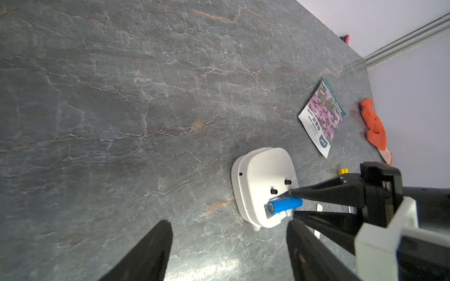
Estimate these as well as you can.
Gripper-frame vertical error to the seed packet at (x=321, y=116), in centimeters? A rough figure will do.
For the arm to point straight at the seed packet at (x=321, y=116), its up/down shift in the tool frame is 3 cm down.
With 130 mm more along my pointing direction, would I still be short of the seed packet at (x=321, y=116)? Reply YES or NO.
YES
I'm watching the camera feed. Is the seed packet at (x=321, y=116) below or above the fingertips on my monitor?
In the picture, the seed packet at (x=321, y=116) is above the fingertips.
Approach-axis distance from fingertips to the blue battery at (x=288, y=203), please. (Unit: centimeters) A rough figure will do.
Approx. 7 cm.
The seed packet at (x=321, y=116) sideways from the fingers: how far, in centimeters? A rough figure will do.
Roughly 21 cm to the right for the seed packet at (x=321, y=116).
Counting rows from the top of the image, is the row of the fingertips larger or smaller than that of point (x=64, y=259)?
The row number is smaller for the fingertips.
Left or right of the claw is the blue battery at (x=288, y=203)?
Right, as far as I can tell.
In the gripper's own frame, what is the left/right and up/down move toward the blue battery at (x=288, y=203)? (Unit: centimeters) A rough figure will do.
To center the blue battery at (x=288, y=203) on the tool axis, the gripper moves 7 cm to the right and 6 cm down.
